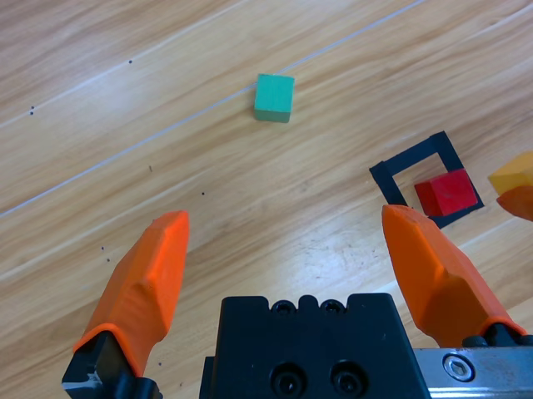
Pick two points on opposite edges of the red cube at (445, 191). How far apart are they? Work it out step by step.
Physical span ≈ 4.2 cm
Edges: (439, 175), (453, 212)
Span in the image = √((453 - 439)² + (212 - 175)²) = 40 px
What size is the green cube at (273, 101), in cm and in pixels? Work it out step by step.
Physical span ≈ 4.9 cm
Edges: (271, 120), (276, 75)
Span in the image = √((276 - 271)² + (120 - 75)²) = 45 px
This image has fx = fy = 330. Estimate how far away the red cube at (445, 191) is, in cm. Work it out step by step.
Depth = focal length · physical span / span in the image = 330 · 4.2 / 40 = 34.6 cm
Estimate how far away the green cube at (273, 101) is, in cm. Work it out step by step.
Depth = focal length · physical span / span in the image = 330 · 4.9 / 45 = 35.9 cm
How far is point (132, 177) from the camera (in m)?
0.392
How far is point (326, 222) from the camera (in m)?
0.387
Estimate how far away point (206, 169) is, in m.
0.392
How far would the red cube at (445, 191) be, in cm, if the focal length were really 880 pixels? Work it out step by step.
Depth = focal length · physical span / span in the image = 880 · 4.2 / 40 = 92.4 cm
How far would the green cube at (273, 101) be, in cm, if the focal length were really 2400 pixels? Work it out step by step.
Depth = focal length · physical span / span in the image = 2400 · 4.9 / 45 = 261.3 cm
